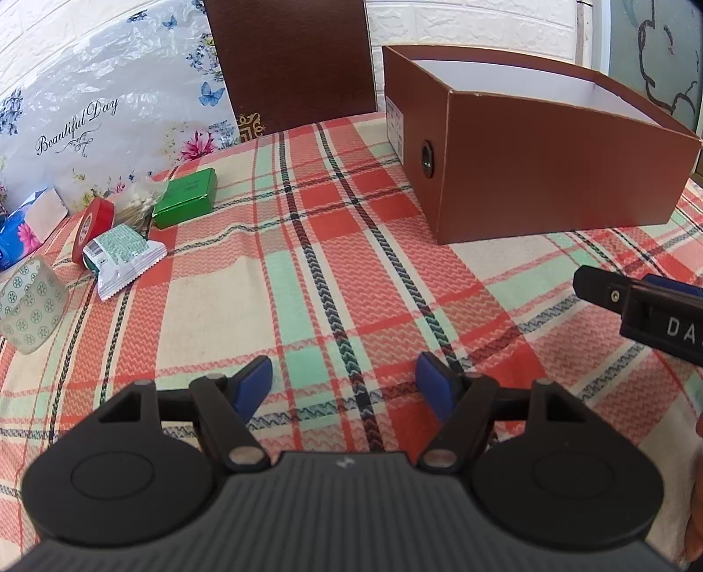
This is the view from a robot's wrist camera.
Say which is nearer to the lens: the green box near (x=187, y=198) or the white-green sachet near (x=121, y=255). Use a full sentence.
Between the green box near (x=187, y=198) and the white-green sachet near (x=121, y=255), the one more in the foreground is the white-green sachet.

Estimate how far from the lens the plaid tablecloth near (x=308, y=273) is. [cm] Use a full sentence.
The plaid tablecloth near (x=308, y=273) has a depth from the camera of 20.8 centimeters.

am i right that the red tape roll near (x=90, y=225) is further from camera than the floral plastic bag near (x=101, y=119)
Nope

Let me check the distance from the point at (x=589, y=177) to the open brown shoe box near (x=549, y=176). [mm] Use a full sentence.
Taking depth into account, the point at (x=589, y=177) and the open brown shoe box near (x=549, y=176) are 38 millimeters apart.

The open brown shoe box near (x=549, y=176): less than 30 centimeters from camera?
Yep

